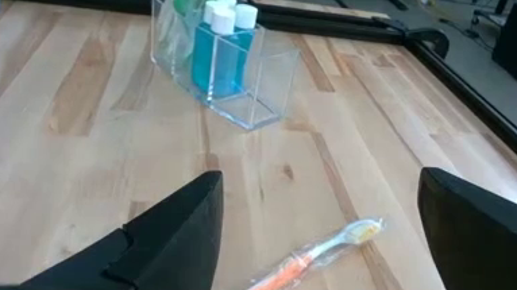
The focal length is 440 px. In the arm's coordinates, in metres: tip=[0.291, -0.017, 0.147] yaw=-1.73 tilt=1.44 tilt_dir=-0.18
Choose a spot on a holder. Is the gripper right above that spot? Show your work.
Holder: pixel (234, 69)
Going straight down, the gripper lands: below the image
Offset right in the image ≈ -0.051 m
Offset up in the image ≈ 0.346 m
Image right, in the arm's axes = (cos(yaw), sin(yaw)) = (cos(-1.73), sin(-1.73)) = (-0.159, -0.987)
Image up, in the arm's axes = (-sin(yaw), cos(yaw)) = (0.987, -0.159)
Move = offset right × image right + offset up × image up = -0.051 × (-0.159, -0.987) + 0.346 × (0.987, -0.159) = (0.350, -0.005) m
Target = tip + move = (0.291, -0.017) + (0.350, -0.005) = (0.641, -0.022) m
Distance to move = √(0.350² + (-0.005)²) = 0.350 m
Lined up (within 0.02 m)? 0.350 ≥ 0.02, so no
